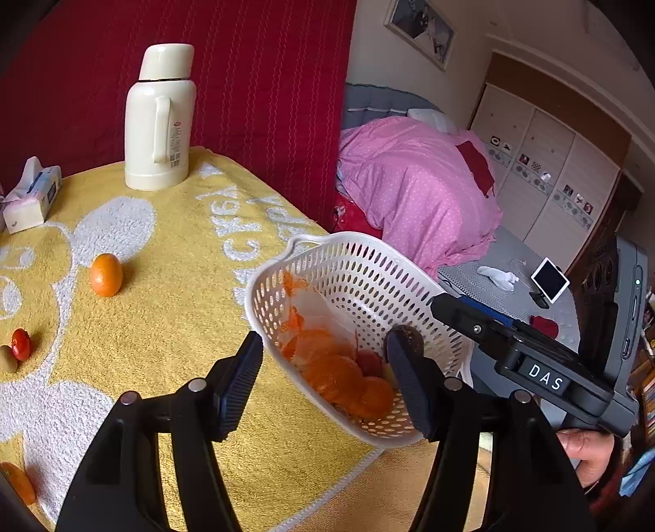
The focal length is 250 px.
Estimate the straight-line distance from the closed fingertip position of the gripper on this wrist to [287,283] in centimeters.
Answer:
7.6

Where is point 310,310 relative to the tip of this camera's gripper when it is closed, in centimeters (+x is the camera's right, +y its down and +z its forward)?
(-1.0, -0.5, 5.3)

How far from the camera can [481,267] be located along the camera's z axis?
113.4 cm

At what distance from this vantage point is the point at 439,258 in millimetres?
1041

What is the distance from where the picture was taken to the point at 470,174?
1.238m

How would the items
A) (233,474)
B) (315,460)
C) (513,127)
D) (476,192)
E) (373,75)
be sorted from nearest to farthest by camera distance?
(233,474), (315,460), (476,192), (373,75), (513,127)

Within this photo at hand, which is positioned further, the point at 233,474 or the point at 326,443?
the point at 326,443

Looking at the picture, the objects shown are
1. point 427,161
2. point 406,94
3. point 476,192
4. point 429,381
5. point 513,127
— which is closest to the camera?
point 429,381

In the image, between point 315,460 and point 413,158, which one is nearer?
point 315,460

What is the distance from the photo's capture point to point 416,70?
1580mm

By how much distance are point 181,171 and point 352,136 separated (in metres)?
1.220

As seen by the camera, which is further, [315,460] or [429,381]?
[315,460]

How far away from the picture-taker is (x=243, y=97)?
766 millimetres

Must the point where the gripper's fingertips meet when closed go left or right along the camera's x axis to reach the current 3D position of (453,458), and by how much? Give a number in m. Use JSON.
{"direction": "right", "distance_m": 0.032}

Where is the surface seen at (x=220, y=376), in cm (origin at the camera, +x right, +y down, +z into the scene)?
(-3.7, 3.7, 7.8)

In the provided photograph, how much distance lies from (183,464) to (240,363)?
0.049 metres

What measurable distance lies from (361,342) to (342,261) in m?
0.085

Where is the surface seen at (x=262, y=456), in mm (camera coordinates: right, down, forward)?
(-45, 134, 140)

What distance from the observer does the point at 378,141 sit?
1.290 metres

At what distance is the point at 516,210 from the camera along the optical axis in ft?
8.715

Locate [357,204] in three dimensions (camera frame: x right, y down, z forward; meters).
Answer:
(0.172, -0.342, 1.287)

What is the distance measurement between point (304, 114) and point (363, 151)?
0.450 metres

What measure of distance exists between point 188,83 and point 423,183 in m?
0.971

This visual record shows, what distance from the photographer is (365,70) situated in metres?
1.268

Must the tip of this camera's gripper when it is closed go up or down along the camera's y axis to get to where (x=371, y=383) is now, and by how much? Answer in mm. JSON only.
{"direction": "down", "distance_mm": 51}

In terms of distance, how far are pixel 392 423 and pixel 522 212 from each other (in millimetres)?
3712

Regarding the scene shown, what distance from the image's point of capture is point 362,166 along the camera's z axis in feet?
4.078
